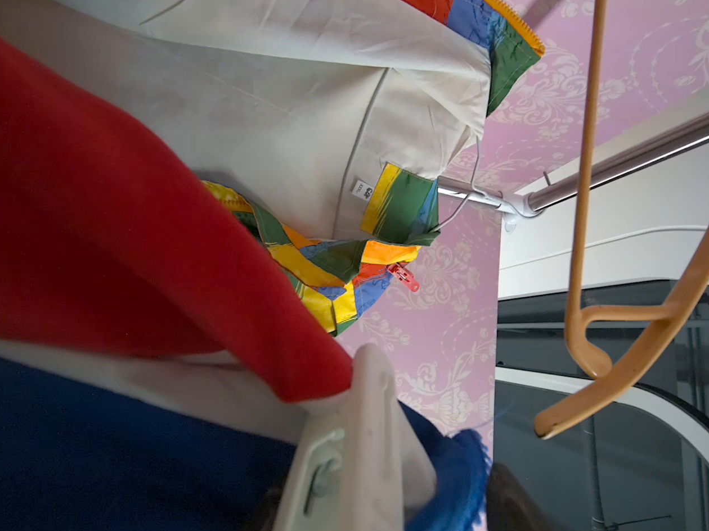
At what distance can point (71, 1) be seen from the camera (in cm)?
28.9

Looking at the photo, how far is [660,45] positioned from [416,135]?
35.1cm

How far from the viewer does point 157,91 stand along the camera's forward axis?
32.9 centimetres

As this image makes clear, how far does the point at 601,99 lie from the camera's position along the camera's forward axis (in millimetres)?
543

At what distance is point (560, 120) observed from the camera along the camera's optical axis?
604 millimetres

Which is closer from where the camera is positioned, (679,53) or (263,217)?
(263,217)

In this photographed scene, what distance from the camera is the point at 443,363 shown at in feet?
2.740

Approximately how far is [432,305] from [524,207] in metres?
0.424

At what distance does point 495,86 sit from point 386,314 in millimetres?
528

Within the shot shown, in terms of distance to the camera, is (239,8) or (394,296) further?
(394,296)

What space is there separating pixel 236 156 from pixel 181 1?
109 mm

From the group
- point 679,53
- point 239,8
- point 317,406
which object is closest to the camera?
point 317,406

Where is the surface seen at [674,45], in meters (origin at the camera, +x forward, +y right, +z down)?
(0.431, 0.400, -0.257)

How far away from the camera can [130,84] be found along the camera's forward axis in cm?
32.5

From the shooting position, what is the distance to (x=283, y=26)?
0.989ft

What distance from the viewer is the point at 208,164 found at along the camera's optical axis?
0.349 metres

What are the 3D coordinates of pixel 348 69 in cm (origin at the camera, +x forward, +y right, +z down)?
(35.2, -0.4, -16.8)

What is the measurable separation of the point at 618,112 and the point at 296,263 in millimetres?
567

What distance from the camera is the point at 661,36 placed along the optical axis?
42.4 cm

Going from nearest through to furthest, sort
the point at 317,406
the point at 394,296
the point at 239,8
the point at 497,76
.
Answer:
the point at 317,406 → the point at 239,8 → the point at 497,76 → the point at 394,296

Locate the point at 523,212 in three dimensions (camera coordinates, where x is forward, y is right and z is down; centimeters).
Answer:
(45.6, 21.4, -6.2)

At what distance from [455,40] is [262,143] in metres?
0.196

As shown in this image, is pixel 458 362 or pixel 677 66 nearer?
pixel 677 66
